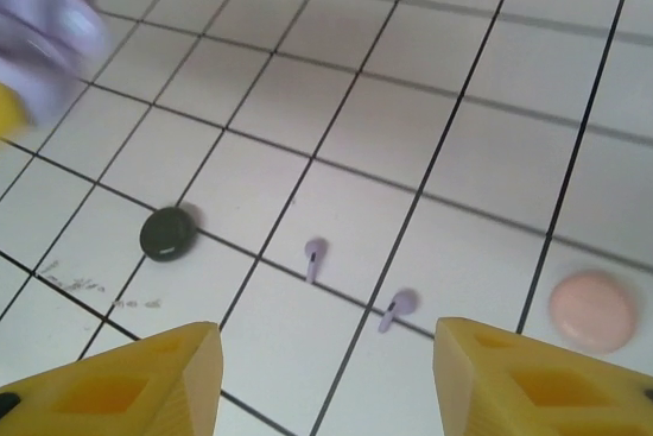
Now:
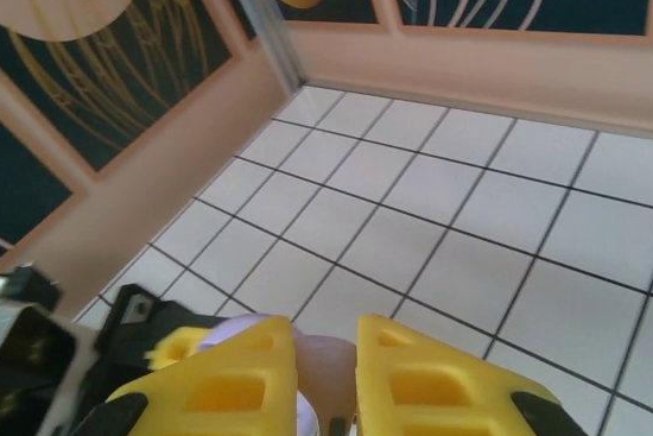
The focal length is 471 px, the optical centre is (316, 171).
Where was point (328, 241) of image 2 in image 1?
[148, 82]
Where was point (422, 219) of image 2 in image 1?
[249, 47]
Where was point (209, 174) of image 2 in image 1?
hidden
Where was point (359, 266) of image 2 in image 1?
[180, 104]
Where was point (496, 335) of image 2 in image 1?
[317, 156]
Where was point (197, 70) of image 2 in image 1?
out of view
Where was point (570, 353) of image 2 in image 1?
[386, 164]
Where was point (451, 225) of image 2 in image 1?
[280, 50]
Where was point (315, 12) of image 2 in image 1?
out of view
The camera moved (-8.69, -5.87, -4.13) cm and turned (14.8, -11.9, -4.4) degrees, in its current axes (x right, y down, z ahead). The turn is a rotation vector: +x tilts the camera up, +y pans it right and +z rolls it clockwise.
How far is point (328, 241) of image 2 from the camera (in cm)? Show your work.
Match in image 1: (148, 82)
Lens distortion: small
With the camera's turn undone = (148, 82) rotated by (-14.8, 11.9, 4.4) degrees = (257, 198)
Parallax in x = 257 − 328 = -71 px
Pixels from centre = 257 − 316 = -59 px
Depth = (focal length × move right − pixels from centre × move ahead) ÷ parallax = (471 × (-8.69) − (-59) × (-4.13)) ÷ (-71) = (-4092.99 − 243.67) ÷ (-71) = -4336.66 ÷ (-71) = 61.1 cm
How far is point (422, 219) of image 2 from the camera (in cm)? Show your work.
Match in image 1: (249, 47)
Lens distortion: small
With the camera's turn undone = (249, 47) rotated by (-14.8, 11.9, 4.4) degrees = (353, 171)
Parallax in x = 353 − 422 = -69 px
Pixels from centre = 353 − 316 = 37 px
Depth = (focal length × move right − pixels from centre × move ahead) ÷ parallax = (471 × (-8.69) − 37 × (-4.13)) ÷ (-69) = (-4092.99 − (-152.81)) ÷ (-69) = -3940.18 ÷ (-69) = 57.1 cm
